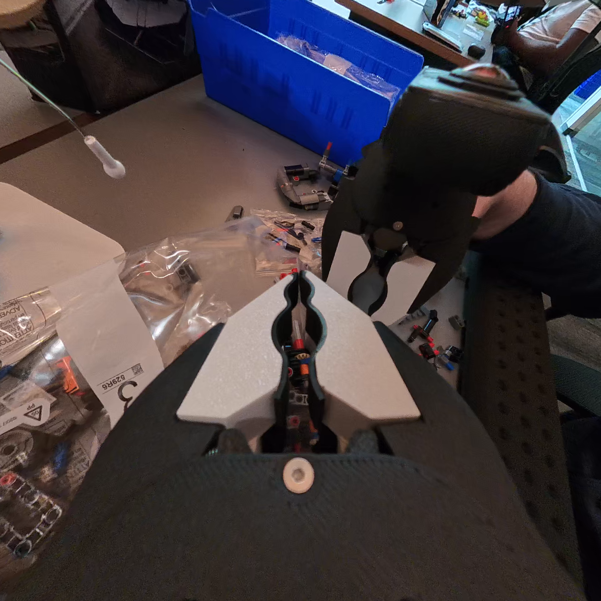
**How far off is the spot at (207, 146) from whoever took this picture? A rough figure will do.**
0.34 meters.

**Who is nearer to the camera, the spot at (569, 518) or the spot at (384, 91)?**
The spot at (569, 518).

**Depth of the spot at (252, 154) from the viewer? A rough figure will do.**
0.35 meters.

